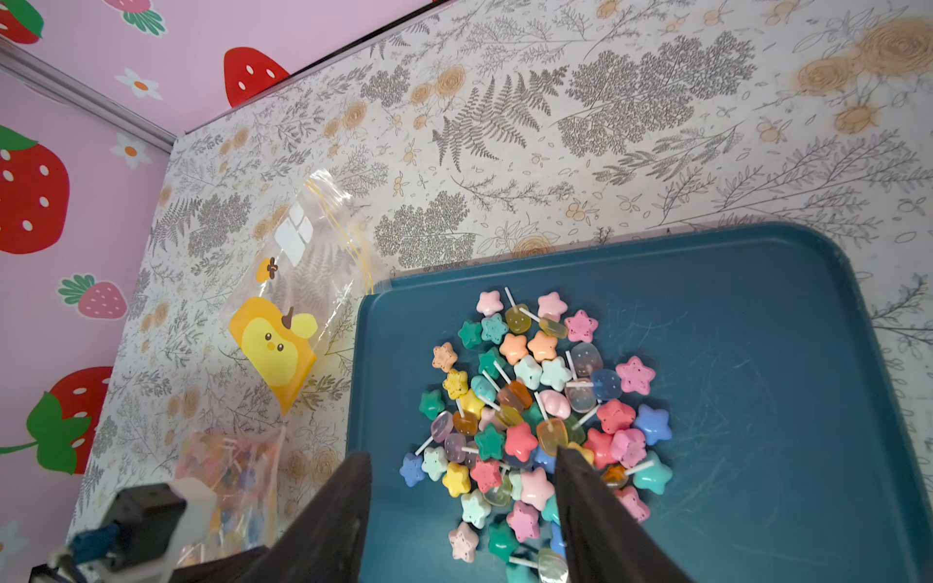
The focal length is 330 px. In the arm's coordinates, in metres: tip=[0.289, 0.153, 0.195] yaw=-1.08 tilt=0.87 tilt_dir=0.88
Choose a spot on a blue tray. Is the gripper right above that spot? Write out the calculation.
Blue tray: at (795, 499)
Going straight down, the gripper lands at: (554, 432)
Offset right in the picture ≈ 0.129 m
Offset up in the picture ≈ -0.029 m
Picture right, in the arm's axes = (cos(yaw), sin(yaw)) = (cos(-1.08), sin(-1.08)) = (0.471, -0.882)
Picture up, in the arm's axes = (-sin(yaw), cos(yaw)) = (0.882, 0.471)
Move = offset right * picture right + offset up * picture up = 0.129 * (0.471, -0.882) + (-0.029) * (0.882, 0.471) = (0.035, -0.127) m
Target = tip + move = (0.289, 0.153) + (0.035, -0.127) = (0.324, 0.026) m
Length of the move = sqrt(0.035^2 + (-0.127)^2) = 0.132 m
Lined up (within 0.02 m)? 0.132 >= 0.02, so no
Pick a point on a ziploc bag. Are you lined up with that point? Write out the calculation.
Ziploc bag: at (316, 265)
Going straight down, the gripper lands at: (554, 432)
Offset right in the picture ≈ -0.284 m
Offset up in the picture ≈ 0.170 m
Picture right, in the arm's axes = (cos(yaw), sin(yaw)) = (cos(-1.08), sin(-1.08)) = (0.471, -0.882)
Picture up, in the arm's axes = (-sin(yaw), cos(yaw)) = (0.882, 0.471)
Move = offset right * picture right + offset up * picture up = -0.284 * (0.471, -0.882) + 0.170 * (0.882, 0.471) = (0.016, 0.331) m
Target = tip + move = (0.289, 0.153) + (0.016, 0.331) = (0.305, 0.484) m
Length of the move = sqrt(0.016^2 + 0.331^2) = 0.331 m
Lined up (within 0.02 m)? 0.331 >= 0.02, so no
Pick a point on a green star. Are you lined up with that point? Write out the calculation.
Green star: at (490, 440)
Going straight down, the gripper lands at: (554, 432)
Offset right in the picture ≈ -0.047 m
Offset up in the picture ≈ -0.007 m
Picture right, in the arm's axes = (cos(yaw), sin(yaw)) = (cos(-1.08), sin(-1.08)) = (0.471, -0.882)
Picture up, in the arm's axes = (-sin(yaw), cos(yaw)) = (0.882, 0.471)
Move = offset right * picture right + offset up * picture up = -0.047 * (0.471, -0.882) + (-0.007) * (0.882, 0.471) = (-0.028, 0.038) m
Target = tip + move = (0.289, 0.153) + (-0.028, 0.038) = (0.261, 0.191) m
Length of the move = sqrt((-0.028)^2 + 0.038^2) = 0.047 m
Lined up (within 0.02 m)? 0.047 >= 0.02, so no
